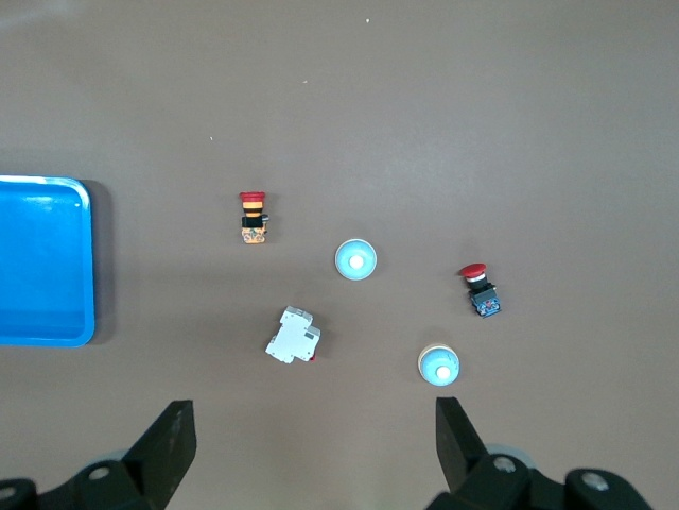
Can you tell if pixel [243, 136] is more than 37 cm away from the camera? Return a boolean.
True
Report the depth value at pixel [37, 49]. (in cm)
Around 61.9 cm
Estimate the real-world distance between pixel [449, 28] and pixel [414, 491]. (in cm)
Around 74.6 cm
